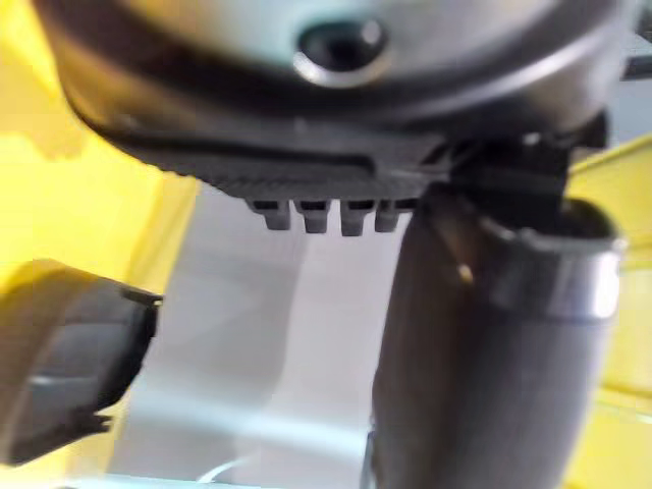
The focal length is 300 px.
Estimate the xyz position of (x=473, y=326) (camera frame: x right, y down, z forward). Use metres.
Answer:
(0.021, 0.010, 0.047)

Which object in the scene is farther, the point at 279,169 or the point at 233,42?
the point at 279,169

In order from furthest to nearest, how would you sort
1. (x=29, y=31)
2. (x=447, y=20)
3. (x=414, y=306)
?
(x=29, y=31)
(x=414, y=306)
(x=447, y=20)

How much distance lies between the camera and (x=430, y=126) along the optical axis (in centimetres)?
4.8

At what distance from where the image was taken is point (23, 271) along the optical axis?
0.22 m

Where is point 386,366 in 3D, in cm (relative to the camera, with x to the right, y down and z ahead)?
(1.2, 2.6, 7.5)

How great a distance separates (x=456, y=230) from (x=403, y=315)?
24 millimetres

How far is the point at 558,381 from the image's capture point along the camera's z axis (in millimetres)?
45

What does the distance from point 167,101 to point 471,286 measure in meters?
0.05

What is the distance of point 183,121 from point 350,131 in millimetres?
28

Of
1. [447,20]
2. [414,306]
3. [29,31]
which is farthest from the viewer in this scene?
[29,31]

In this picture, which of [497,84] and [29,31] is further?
[29,31]

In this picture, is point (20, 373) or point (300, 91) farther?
point (20, 373)

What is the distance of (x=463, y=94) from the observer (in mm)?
44

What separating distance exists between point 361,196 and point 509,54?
38mm

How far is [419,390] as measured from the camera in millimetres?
61

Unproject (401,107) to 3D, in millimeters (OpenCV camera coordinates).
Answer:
(10, -24, 47)

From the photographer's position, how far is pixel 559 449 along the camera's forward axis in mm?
52

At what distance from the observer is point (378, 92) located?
0.151ft

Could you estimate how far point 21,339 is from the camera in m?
0.19

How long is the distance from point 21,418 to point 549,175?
30.1cm

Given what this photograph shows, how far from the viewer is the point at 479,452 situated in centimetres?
5.4
